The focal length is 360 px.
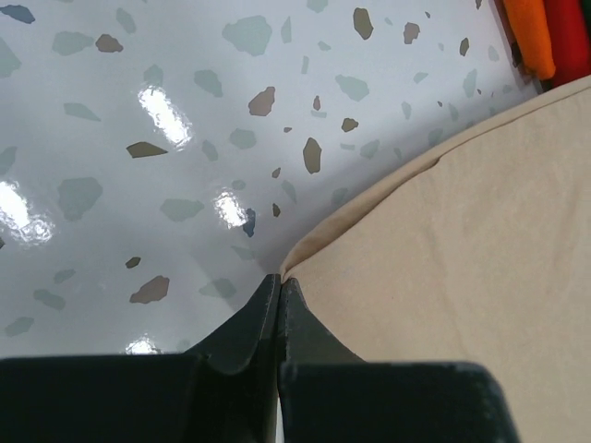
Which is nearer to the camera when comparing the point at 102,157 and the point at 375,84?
the point at 102,157

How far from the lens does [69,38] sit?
163 millimetres

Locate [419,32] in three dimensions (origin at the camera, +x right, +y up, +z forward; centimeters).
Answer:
(8.1, 13.2, 24.5)

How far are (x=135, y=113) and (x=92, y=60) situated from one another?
0.029 m

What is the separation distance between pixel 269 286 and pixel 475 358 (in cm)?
23.3

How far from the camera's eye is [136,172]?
179mm

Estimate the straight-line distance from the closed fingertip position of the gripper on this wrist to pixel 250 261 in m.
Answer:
0.063

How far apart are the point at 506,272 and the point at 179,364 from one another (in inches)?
12.22

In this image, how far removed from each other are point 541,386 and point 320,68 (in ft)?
1.108

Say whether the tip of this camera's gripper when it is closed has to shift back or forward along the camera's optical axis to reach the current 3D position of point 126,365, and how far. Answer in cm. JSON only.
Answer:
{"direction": "back", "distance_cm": 11.5}

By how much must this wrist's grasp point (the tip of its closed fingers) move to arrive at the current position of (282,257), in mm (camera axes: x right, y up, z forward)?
(-3, 5, 68)

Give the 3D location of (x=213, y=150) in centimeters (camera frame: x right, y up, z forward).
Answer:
(-4.7, 4.0, 19.4)

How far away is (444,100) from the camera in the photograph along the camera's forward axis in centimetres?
25.9

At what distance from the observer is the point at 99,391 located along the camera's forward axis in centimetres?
3.2

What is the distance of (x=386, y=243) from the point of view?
234mm

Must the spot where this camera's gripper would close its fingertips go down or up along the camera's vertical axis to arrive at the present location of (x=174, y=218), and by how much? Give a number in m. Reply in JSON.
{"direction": "up", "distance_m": 0.028}

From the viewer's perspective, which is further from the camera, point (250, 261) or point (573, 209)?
point (573, 209)

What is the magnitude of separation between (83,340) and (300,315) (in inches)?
5.27

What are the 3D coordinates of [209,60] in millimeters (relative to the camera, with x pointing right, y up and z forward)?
(-49, 87, 189)

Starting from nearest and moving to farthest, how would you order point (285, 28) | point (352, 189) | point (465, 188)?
point (285, 28) → point (352, 189) → point (465, 188)

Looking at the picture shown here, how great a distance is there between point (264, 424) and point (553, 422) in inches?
15.58

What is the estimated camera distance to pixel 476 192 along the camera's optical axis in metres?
0.260

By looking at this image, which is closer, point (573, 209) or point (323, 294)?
point (323, 294)

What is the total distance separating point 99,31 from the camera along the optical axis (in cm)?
16.7

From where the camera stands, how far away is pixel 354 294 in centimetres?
22.9

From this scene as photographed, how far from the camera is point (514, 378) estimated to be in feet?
1.013

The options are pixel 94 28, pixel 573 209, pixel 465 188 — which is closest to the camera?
pixel 94 28
